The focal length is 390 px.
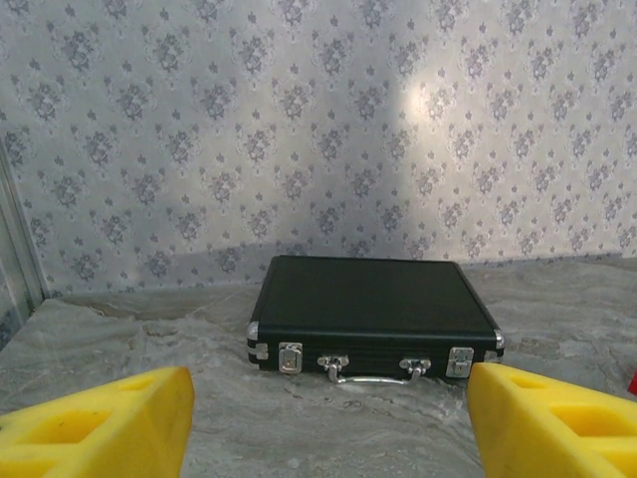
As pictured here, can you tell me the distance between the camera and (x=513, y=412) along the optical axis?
73 mm

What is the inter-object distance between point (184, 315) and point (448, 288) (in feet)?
1.267

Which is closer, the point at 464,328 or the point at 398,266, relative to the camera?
the point at 464,328

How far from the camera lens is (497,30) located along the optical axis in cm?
60.6

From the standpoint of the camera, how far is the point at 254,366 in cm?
48.5

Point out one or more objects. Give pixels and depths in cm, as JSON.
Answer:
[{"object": "case", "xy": [373, 300], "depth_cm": 50.7}]

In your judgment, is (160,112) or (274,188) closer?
(160,112)

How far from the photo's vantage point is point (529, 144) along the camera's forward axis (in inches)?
27.12

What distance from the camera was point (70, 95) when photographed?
1.783 feet

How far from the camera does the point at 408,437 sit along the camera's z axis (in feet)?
1.301

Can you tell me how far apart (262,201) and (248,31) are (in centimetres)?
25.2

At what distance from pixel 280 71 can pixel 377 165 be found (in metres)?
0.215

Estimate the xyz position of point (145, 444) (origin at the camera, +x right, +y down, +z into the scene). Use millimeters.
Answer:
(-33, 38, 72)

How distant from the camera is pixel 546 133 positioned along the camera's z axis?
68.6 centimetres

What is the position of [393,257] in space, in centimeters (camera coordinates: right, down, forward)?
(13.1, 3.3, 72.8)

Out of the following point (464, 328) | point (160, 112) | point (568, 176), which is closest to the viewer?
point (464, 328)

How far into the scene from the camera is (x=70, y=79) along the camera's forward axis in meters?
0.537

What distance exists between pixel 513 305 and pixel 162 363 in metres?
0.526
